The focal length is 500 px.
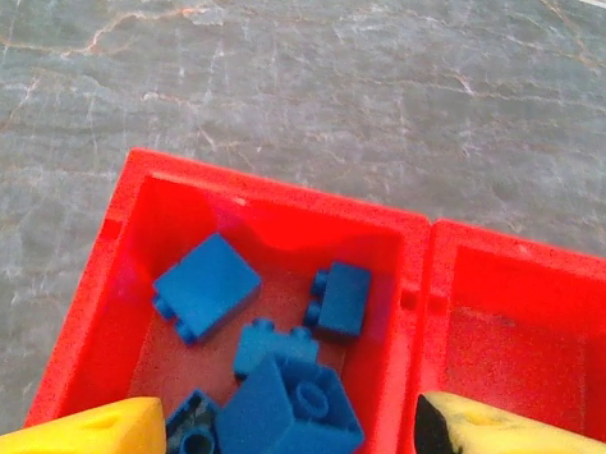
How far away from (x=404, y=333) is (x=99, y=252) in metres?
0.11

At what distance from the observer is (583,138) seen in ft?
1.03

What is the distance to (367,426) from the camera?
0.575 ft

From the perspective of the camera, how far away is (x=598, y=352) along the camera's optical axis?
9.90 inches

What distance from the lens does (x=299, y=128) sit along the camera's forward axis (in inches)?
11.65

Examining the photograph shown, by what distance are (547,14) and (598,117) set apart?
0.08 m

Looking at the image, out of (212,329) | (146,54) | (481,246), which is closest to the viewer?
(481,246)

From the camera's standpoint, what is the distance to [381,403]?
0.558 feet

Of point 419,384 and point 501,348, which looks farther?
point 501,348

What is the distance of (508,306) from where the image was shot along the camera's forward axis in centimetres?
24.4

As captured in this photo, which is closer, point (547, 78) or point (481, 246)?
point (481, 246)

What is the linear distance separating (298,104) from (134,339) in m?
0.17

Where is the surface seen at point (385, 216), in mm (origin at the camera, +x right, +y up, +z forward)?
(31, 4, 195)

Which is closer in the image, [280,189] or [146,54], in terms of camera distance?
[280,189]

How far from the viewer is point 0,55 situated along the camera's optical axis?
292 mm

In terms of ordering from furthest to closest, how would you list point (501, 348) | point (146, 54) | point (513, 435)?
point (146, 54) → point (501, 348) → point (513, 435)

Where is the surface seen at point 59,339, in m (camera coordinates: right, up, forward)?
(-0.082, -0.038, 0.165)

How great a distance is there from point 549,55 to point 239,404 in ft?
0.98

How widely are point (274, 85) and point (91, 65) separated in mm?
110

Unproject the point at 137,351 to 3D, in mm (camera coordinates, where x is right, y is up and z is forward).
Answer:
(-78, -58, 231)

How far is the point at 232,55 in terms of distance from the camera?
31.0 centimetres

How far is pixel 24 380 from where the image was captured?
0.23 m

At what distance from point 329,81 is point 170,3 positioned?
0.12 m
